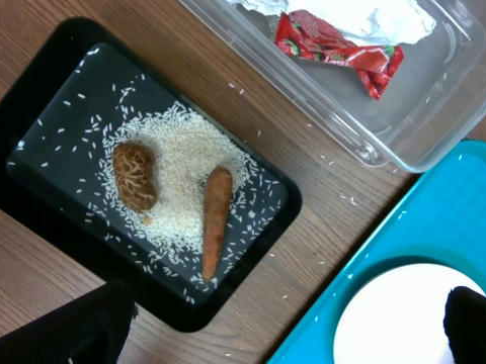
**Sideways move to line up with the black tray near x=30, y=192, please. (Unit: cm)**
About 26.1 cm to the left, I think.

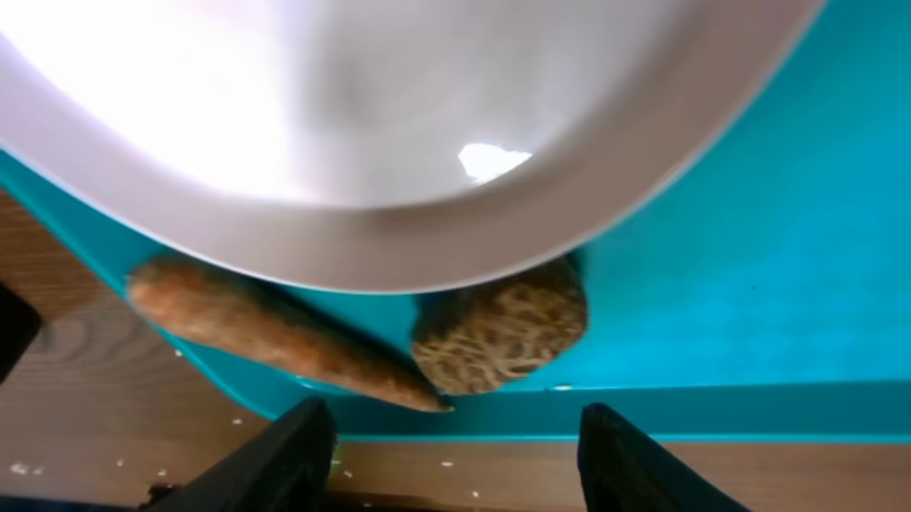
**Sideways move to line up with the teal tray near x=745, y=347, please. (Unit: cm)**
About 9.8 cm to the right, I think.

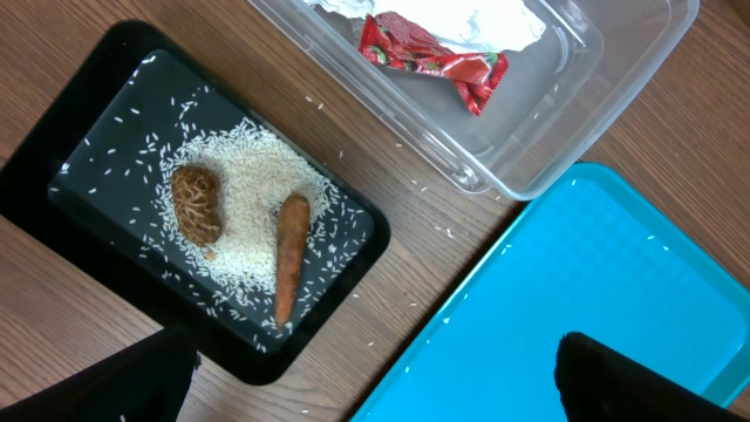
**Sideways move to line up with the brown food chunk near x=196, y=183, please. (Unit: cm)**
About 14.6 cm to the left, I think.

